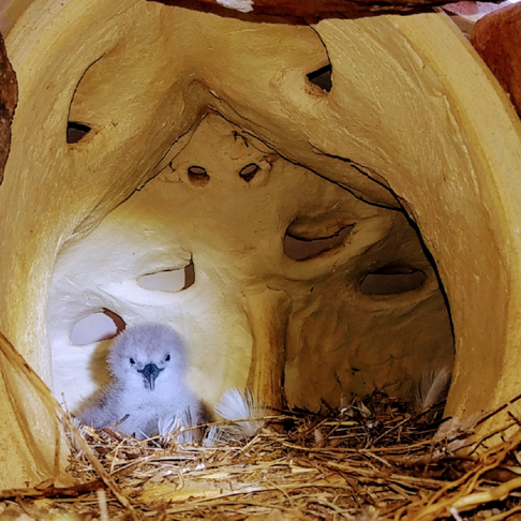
**Question:** Of the pale feather tuft at (240, 413) and the white downy chick, which is a longer way from the camera?
**Answer:** Of the pale feather tuft at (240, 413) and the white downy chick, the more remote from the camera is the white downy chick.

**Question:** Distance of the spot at pixel (380, 313) from the lens?
**Answer:** From the viewpoint of this photo, the spot at pixel (380, 313) is 105.5 centimeters away.

**Question:** Judging from the image, how far is the pale feather tuft at (240, 413) from the spot at pixel (380, 313)?
**Answer:** The real-world distance between the pale feather tuft at (240, 413) and the spot at pixel (380, 313) is approximately 23.1 centimeters.

**Question:** nearer the camera? the spot at pixel (270, 241) or the spot at pixel (128, 102)
**Answer:** In this photo, of the spot at pixel (270, 241) and the spot at pixel (128, 102), the one closer to the camera is the spot at pixel (128, 102).

**Question:** Give the depth of the spot at pixel (297, 373) relative to the camera.
**Answer:** The spot at pixel (297, 373) has a depth from the camera of 103.7 centimeters.

